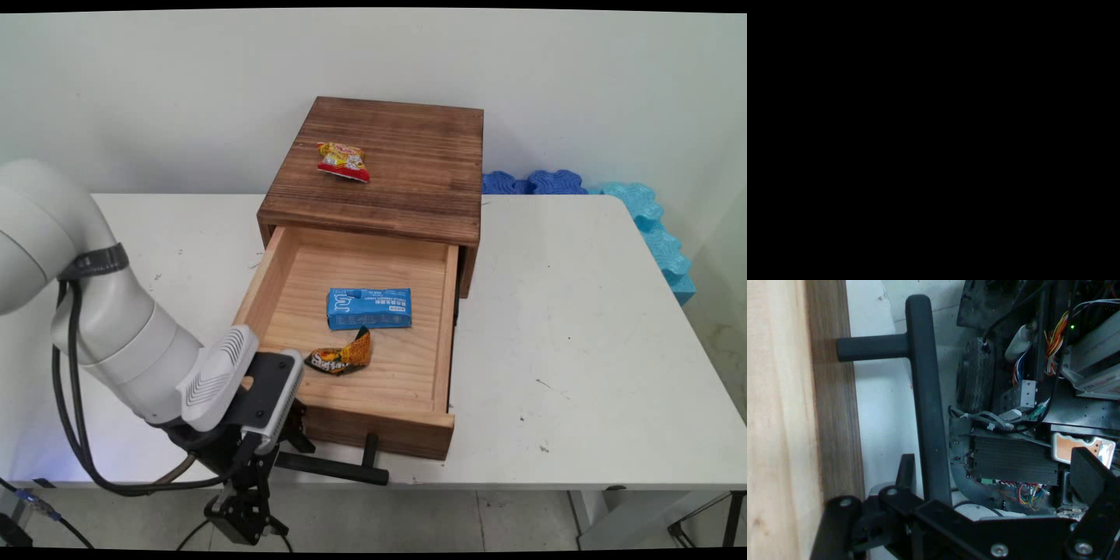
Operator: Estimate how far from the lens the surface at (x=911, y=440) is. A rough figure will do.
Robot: 26cm
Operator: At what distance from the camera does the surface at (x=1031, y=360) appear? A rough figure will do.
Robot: 58cm
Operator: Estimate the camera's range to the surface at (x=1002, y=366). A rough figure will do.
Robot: 68cm
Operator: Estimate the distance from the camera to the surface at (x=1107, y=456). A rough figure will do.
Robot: 62cm
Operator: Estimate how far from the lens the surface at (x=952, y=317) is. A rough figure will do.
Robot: 81cm
